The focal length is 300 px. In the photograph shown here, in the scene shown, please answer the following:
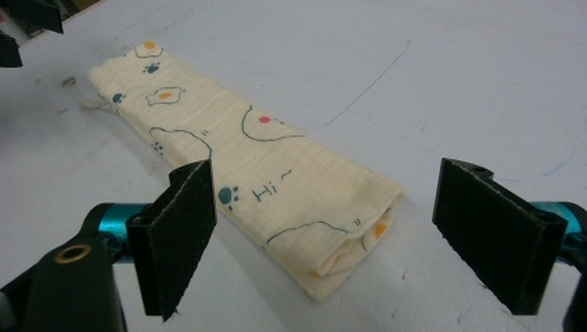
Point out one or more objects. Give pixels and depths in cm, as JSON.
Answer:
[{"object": "cloth", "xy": [249, 166], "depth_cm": 18.2}]

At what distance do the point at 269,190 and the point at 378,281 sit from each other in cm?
7.4

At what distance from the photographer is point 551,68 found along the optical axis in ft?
0.688

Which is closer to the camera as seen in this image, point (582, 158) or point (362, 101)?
point (582, 158)

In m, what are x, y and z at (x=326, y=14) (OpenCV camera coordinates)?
(0.034, -0.155, 0.304)

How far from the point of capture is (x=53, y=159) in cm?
26.0

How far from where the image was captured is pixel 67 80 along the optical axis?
34.0cm

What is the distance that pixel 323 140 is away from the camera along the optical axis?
21.2 cm

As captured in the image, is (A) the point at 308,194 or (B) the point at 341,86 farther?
(B) the point at 341,86

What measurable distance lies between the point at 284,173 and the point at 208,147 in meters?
0.056

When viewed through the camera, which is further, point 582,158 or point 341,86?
point 341,86

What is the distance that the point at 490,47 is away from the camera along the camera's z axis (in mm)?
234

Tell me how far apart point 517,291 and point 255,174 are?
13.3 cm

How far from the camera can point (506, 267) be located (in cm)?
7.3

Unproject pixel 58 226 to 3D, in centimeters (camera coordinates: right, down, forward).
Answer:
(-16.8, 4.3, 21.4)

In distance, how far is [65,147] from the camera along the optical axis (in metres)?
0.267

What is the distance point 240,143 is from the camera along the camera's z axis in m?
0.195

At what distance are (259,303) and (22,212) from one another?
0.208 m
